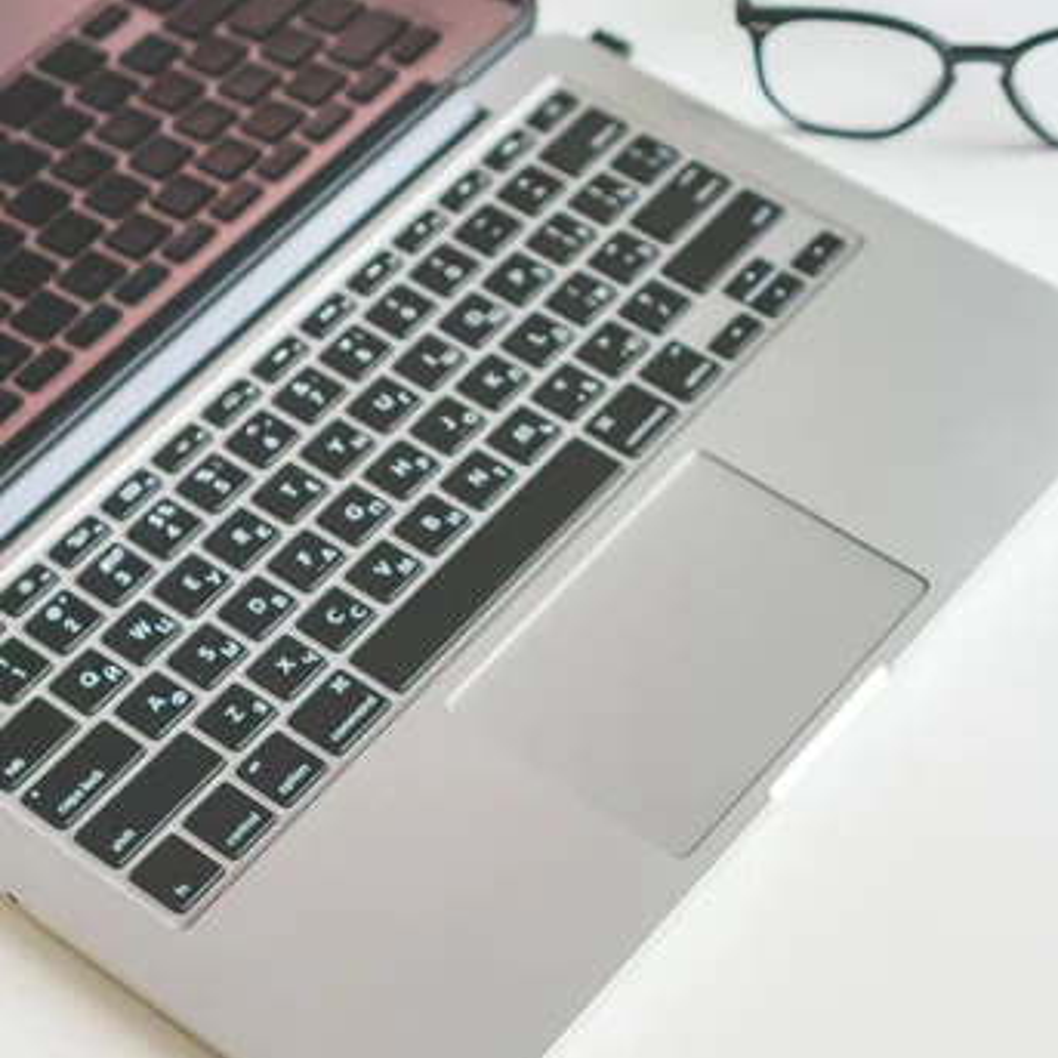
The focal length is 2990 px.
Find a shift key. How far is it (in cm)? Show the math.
Location: (149, 800)
Edge pixels: (94, 855), (205, 744)
Size in pixels = sqrt((205 - 94)^2 + (855 - 744)^2) = 157 px
Real size ≈ 4.1 cm
Depth = focal length * real size / size in pixels = 2990 * 4.1 / 157 = 78.1 cm
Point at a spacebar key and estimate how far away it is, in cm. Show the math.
Location: (485, 566)
Edge pixels: (371, 677), (599, 451)
Size in pixels = sqrt((599 - 371)^2 + (677 - 451)^2) = 321 px
Real size ≈ 8.9 cm
Depth = focal length * real size / size in pixels = 2990 * 8.9 / 321 = 82.9 cm
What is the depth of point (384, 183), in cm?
90.0
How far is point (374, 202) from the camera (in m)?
0.90
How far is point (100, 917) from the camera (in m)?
0.78
